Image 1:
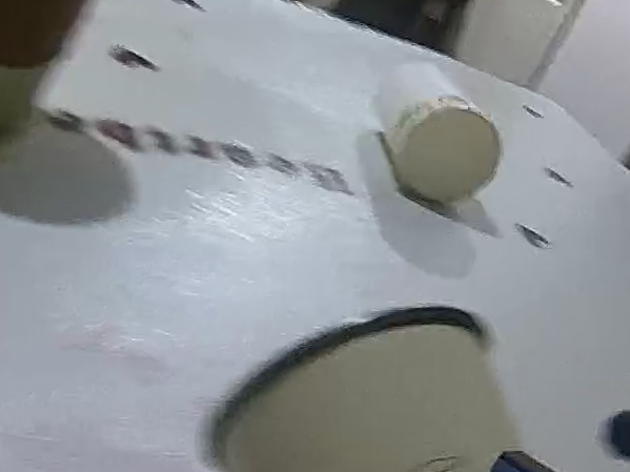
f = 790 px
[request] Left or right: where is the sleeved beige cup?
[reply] Right.
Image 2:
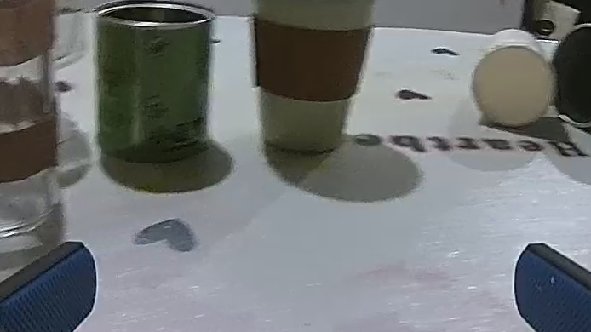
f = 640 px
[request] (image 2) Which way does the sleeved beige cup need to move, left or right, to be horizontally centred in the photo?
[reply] Left.
